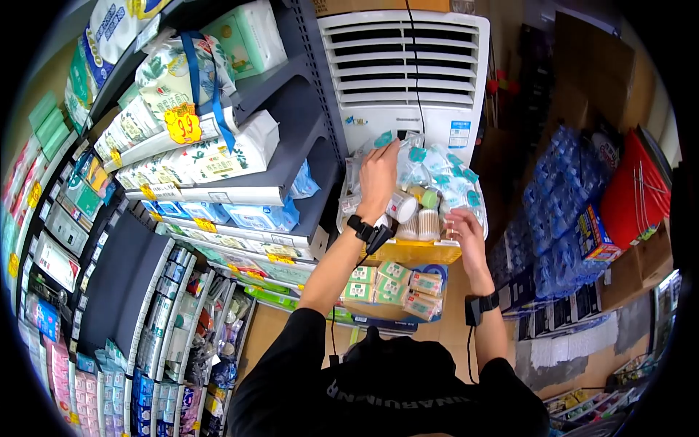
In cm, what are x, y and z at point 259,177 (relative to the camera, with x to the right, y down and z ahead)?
(-16.9, -7.8, 41.4)

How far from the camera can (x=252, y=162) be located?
40.3 centimetres

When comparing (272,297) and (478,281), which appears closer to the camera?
(478,281)

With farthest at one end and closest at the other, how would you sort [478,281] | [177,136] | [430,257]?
[430,257], [478,281], [177,136]

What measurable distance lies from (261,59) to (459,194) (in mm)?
566

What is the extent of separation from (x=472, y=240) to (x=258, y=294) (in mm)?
1477

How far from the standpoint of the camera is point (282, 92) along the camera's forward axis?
18.08 inches

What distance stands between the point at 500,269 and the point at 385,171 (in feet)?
4.813

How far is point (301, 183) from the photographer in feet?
1.881

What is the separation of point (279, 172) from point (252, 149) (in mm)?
70

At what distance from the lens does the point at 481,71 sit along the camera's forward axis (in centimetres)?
41.4

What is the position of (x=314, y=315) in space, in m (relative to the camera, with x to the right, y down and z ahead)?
(-0.058, 0.181, 0.388)

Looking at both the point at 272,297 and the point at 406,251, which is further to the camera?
the point at 272,297

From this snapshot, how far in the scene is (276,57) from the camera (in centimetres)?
34.7

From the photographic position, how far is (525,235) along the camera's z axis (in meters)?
1.007

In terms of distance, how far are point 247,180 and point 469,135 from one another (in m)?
0.639

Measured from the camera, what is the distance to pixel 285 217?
530mm

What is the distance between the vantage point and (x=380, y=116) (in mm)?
612

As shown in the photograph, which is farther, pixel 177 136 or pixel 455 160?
pixel 455 160

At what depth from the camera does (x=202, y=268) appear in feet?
4.230

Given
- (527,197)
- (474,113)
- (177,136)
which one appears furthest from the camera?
(527,197)

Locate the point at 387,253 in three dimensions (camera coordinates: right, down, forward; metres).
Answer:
(0.157, 0.132, 0.819)

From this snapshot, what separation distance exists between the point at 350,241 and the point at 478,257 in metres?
0.267
